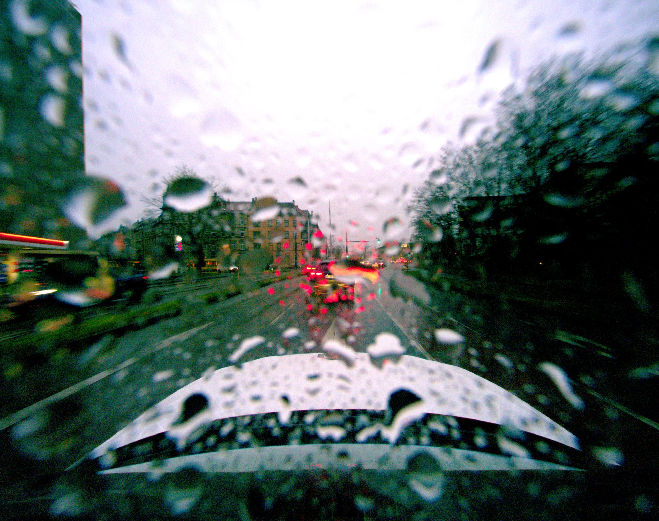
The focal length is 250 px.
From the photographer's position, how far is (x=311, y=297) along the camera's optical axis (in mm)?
9356

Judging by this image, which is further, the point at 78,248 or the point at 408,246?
the point at 78,248

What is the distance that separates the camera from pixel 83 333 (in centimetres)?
500

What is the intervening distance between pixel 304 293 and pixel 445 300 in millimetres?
5403

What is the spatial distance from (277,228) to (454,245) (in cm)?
5513

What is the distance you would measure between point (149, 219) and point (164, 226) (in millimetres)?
40376

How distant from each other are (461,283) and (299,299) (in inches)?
419

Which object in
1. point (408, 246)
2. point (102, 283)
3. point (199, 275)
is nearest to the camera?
point (102, 283)

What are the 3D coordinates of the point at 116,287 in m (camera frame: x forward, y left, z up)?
(10.55, 9.32, -1.18)

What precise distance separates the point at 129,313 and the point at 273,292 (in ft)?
22.4

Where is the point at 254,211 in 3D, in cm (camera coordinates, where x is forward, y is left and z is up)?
(7069, 2286, 1341)

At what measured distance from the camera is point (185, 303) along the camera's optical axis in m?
8.49

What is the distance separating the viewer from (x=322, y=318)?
9.14m

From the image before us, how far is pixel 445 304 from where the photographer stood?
8.75m

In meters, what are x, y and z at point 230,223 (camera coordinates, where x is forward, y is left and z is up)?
(69.90, 29.47, 9.98)

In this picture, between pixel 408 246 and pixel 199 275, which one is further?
pixel 199 275

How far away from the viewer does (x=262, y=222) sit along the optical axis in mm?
71014

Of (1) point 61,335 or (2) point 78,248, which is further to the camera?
(2) point 78,248

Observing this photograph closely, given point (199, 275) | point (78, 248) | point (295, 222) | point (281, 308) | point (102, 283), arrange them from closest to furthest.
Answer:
1. point (281, 308)
2. point (102, 283)
3. point (199, 275)
4. point (78, 248)
5. point (295, 222)

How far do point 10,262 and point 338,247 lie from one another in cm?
3543

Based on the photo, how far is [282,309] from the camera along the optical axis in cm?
812

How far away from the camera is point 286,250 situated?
7208 cm

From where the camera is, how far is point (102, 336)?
517 centimetres
